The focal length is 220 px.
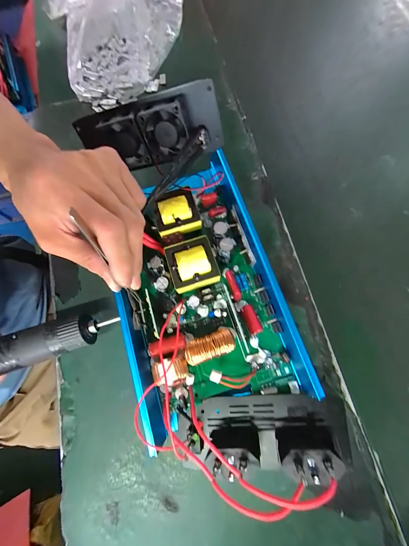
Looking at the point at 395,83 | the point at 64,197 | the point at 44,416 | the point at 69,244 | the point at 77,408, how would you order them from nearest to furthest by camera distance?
the point at 64,197 < the point at 69,244 < the point at 77,408 < the point at 44,416 < the point at 395,83

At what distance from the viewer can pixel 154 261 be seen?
0.695ft

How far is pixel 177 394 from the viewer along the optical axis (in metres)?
0.193

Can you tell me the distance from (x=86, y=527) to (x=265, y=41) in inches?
54.67

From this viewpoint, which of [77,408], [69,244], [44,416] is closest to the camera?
[69,244]

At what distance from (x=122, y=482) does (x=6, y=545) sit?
856 mm

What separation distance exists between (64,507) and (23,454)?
3.930 ft

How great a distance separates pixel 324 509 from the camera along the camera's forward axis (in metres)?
0.175

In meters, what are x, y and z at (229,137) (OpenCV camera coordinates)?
(0.034, -0.182, 0.314)

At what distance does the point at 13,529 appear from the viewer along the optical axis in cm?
59.9

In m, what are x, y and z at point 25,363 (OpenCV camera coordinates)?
(-0.161, 0.082, 0.192)

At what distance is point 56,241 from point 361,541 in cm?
34.4

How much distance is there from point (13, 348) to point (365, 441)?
12.95 inches

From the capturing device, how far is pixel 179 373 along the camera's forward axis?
178mm

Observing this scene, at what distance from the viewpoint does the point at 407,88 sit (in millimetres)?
905

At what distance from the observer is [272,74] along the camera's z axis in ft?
3.126

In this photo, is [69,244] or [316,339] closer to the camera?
[69,244]

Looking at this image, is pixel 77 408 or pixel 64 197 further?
pixel 77 408

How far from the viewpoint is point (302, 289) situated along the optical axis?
0.787 feet

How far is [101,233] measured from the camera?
5.49 inches

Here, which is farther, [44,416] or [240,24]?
[240,24]

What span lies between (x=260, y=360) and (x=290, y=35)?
1.215 m

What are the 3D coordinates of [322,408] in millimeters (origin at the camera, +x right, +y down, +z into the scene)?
(98, 114, 175)
